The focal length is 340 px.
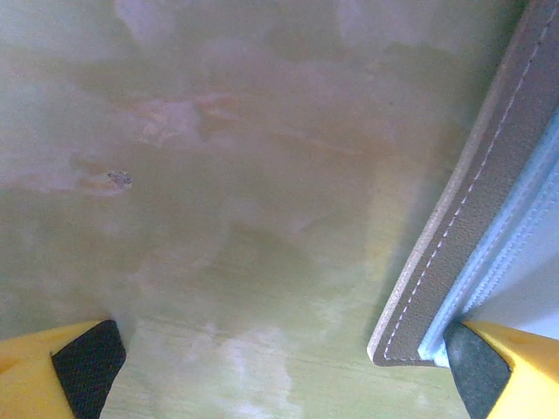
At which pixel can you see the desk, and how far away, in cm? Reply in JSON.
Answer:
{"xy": [218, 175], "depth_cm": 7.4}

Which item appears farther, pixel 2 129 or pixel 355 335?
pixel 355 335

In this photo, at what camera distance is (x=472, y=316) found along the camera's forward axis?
0.089 metres

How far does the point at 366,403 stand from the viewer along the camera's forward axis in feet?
0.365

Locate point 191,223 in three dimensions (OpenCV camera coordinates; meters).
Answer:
(-0.020, 0.003, 0.079)

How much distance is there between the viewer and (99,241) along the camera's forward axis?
7.9 cm

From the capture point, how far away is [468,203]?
0.251 feet

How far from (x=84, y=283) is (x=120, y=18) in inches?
2.38

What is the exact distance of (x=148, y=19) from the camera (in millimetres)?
61

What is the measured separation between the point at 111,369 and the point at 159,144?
0.062m

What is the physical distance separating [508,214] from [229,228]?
0.063 meters

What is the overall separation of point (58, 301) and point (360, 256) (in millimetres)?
77

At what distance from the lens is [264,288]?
88mm

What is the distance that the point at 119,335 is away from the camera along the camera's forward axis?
0.093m

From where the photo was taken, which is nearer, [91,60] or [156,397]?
[91,60]

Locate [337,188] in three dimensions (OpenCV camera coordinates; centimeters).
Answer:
(1.3, -0.5, 7.8)

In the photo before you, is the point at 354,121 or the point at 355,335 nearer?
the point at 354,121

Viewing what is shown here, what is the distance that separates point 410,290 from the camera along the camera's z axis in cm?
8.7
